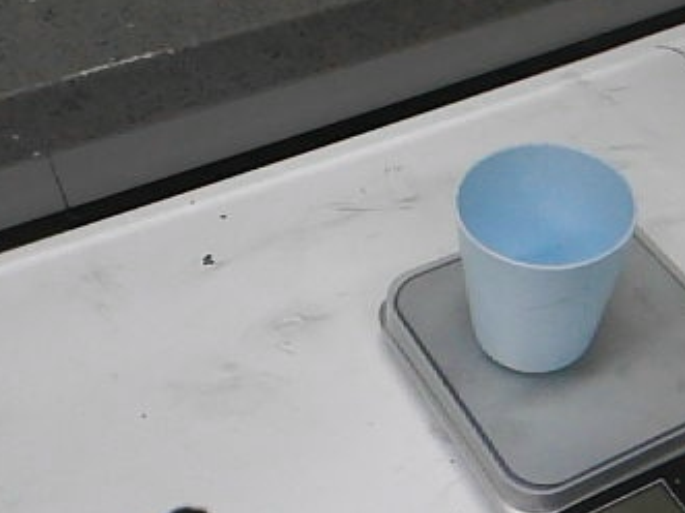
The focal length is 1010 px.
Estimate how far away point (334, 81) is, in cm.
60.3
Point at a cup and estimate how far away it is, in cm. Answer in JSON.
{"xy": [547, 212], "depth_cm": 45.4}
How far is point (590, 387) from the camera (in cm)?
45.9
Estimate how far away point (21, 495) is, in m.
0.466
